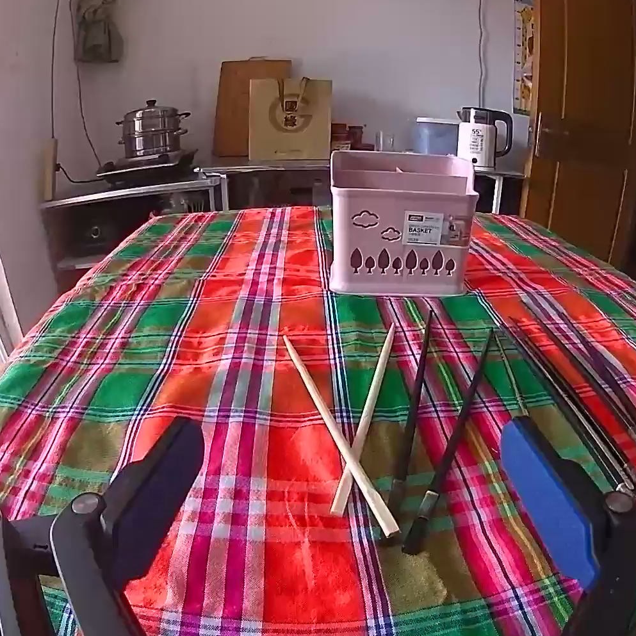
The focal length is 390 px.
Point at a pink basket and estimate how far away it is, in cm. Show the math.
Position in the image: (402, 209)
Opposite edges: (333, 222), (471, 226)
Size in pixels = √((471 − 333)² + (226 − 222)²) = 138 px
Actual size ≈ 14.0 cm
Depth = focal length × actual size / size in pixels = 390 × 14.0 / 138 = 39.6 cm
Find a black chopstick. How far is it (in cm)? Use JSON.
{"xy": [416, 536], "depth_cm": 16.8}
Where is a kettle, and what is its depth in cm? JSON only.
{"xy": [477, 132], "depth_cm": 128.3}
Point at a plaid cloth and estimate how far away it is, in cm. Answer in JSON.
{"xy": [267, 594], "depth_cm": 13.7}
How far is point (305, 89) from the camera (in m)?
1.301
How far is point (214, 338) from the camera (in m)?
0.321
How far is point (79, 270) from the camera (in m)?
1.307
